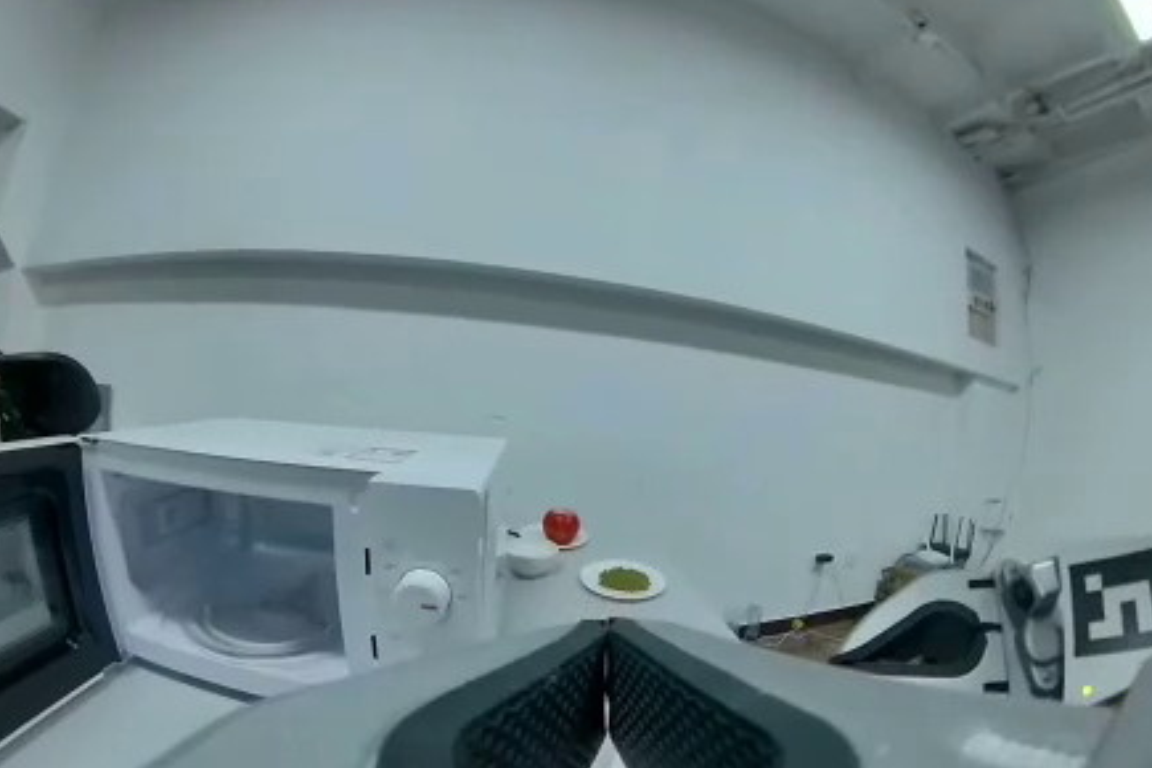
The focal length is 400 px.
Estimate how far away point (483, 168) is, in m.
1.173
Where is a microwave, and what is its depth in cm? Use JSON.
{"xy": [316, 523], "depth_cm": 51.1}
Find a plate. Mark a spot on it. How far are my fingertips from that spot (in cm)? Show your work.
Where the fingertips would meet: at (636, 609), depth ≈ 11.0 cm
Plate: at (594, 570), depth ≈ 72.0 cm
Forward = object depth − fingertip depth = 72.0 − 11.0 = 61.0 cm
Right of the fingertips ≈ -3.5 cm
Down from the fingertips ≈ 21.8 cm
Distance = √(forward² + right² + down²) = √(61.0² + (-3.5)² + 21.8²) = 64.9 cm
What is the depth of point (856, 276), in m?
1.546
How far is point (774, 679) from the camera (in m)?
0.073
